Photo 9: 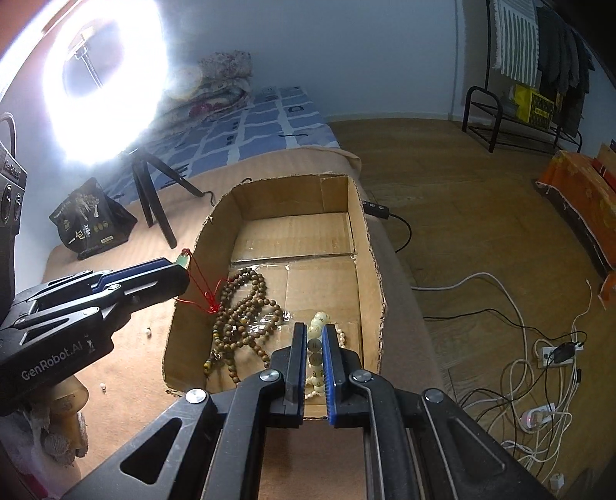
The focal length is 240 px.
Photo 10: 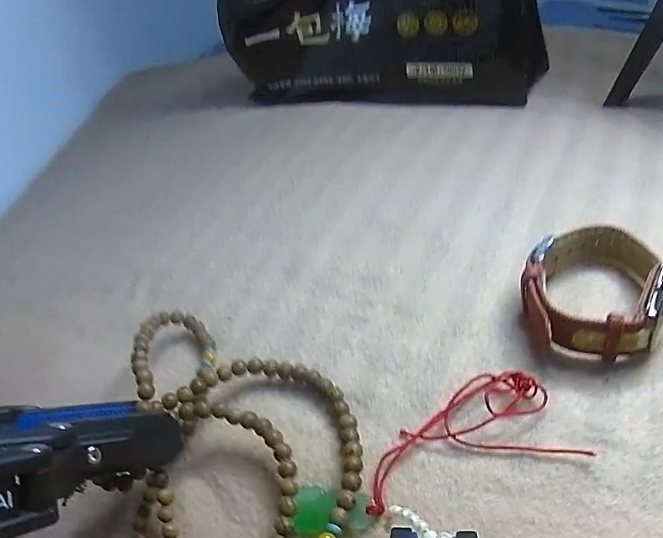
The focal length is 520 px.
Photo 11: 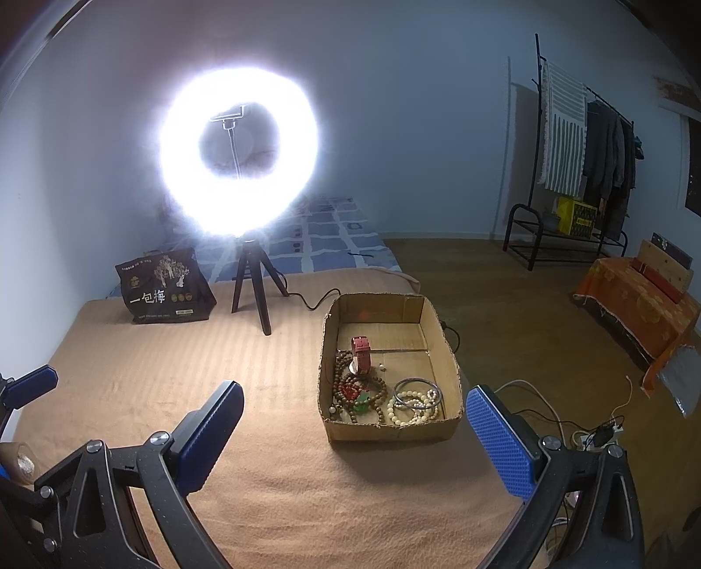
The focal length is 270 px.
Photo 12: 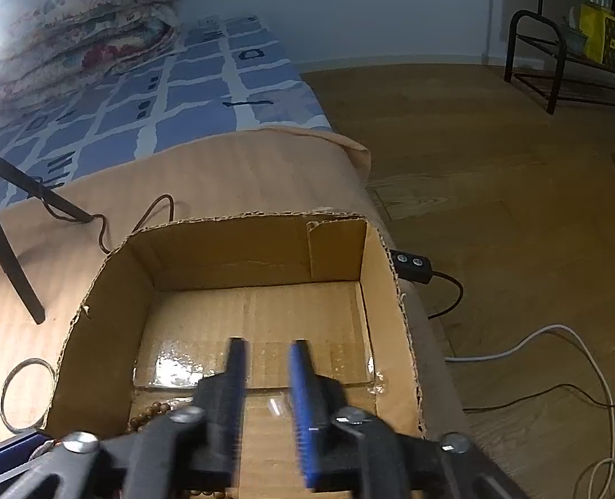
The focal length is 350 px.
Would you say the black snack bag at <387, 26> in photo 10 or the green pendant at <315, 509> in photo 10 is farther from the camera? black snack bag
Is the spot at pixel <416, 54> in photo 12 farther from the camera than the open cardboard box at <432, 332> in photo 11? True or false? true
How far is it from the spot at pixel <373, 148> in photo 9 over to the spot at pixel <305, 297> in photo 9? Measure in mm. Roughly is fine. 1131
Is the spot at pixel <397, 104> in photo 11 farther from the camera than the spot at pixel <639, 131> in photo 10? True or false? true
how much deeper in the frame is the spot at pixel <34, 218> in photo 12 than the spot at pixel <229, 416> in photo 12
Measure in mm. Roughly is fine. 274
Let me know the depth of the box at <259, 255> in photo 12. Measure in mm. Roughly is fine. 228
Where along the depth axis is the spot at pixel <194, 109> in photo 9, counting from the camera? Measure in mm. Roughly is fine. 798
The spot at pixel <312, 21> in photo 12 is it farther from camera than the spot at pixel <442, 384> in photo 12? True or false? true
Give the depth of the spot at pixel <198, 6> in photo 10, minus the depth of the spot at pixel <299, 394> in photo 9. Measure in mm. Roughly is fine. 636
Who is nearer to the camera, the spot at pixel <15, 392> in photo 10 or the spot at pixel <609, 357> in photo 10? spot at pixel <609, 357> in photo 10
